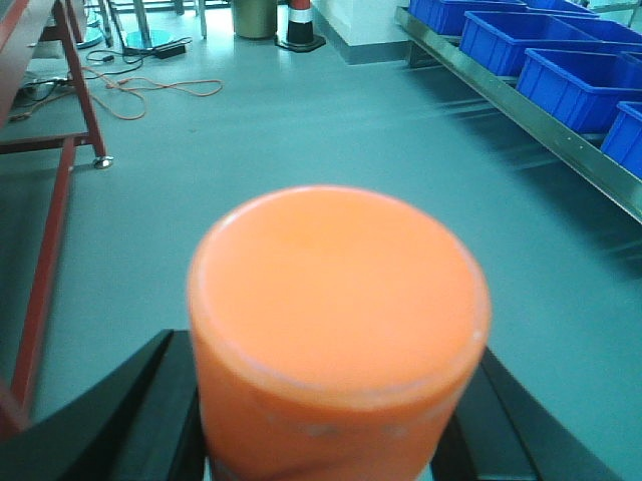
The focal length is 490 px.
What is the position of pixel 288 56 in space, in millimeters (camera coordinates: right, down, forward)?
(-122, -930, 2839)

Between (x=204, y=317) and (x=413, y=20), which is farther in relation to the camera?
(x=413, y=20)

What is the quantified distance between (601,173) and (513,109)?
1.446 ft

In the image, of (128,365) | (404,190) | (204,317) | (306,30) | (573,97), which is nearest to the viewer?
(204,317)

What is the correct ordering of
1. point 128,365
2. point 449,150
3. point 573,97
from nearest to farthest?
point 128,365 < point 573,97 < point 449,150

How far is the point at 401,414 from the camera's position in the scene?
7.3 centimetres

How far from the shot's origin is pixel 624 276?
162.7 centimetres

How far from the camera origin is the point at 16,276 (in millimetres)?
1522

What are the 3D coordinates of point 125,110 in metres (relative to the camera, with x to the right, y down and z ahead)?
(-0.857, -0.506, 2.319)

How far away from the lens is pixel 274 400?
0.072 meters

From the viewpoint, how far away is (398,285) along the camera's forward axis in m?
0.085

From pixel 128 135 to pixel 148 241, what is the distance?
2.295 feet

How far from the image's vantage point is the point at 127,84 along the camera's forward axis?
251.5 cm

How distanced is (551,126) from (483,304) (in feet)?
6.003

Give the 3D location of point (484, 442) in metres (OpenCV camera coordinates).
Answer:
(0.028, 0.037, 0.082)

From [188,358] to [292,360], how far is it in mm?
41

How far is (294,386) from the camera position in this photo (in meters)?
0.071

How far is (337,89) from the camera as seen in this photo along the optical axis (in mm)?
2549

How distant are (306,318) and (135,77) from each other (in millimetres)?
2759

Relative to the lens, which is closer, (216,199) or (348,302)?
(348,302)

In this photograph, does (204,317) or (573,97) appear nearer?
(204,317)

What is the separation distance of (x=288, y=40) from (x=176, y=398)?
3.030 metres

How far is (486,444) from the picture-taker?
0.081 m
